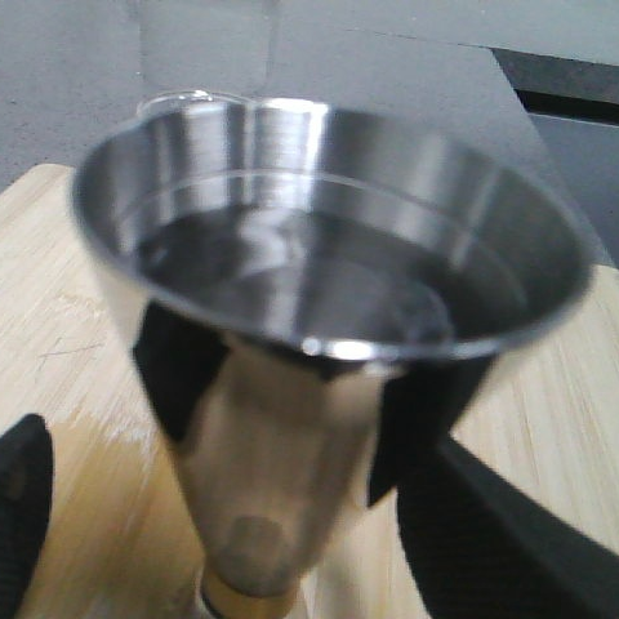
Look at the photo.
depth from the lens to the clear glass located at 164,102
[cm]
Around 45.7 cm
